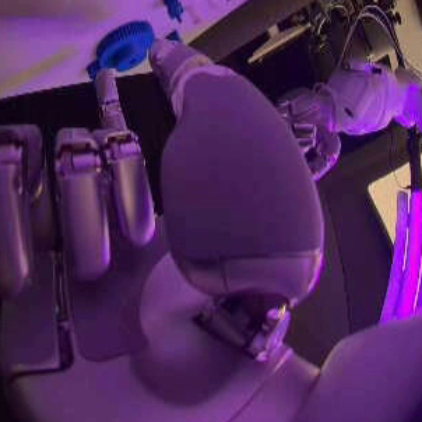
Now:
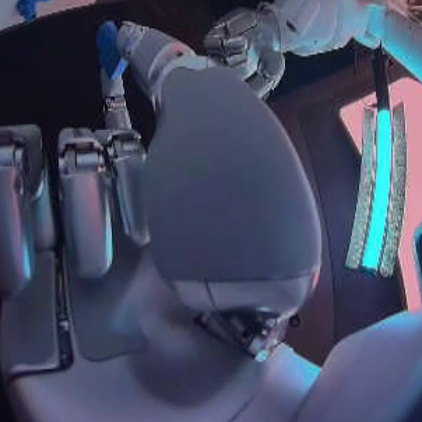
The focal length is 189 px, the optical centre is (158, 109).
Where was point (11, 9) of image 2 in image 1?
[82, 69]
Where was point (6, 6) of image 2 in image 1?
[77, 66]
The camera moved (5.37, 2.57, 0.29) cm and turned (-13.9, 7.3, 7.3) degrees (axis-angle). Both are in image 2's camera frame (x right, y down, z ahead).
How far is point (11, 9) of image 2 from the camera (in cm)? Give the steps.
Match in image 1: (82, 69)
Lens distortion: too large to triangulate
Depth ≈ 16.3 cm
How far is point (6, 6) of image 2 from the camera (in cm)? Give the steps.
Match in image 1: (77, 66)
Lens distortion: too large to triangulate
Depth ≈ 15.3 cm
